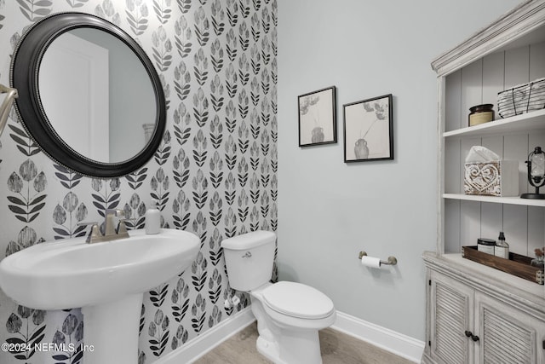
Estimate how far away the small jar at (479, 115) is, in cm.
122.9
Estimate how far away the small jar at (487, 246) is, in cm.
122.8
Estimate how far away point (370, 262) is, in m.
1.631
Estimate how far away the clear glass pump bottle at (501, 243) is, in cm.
118.4
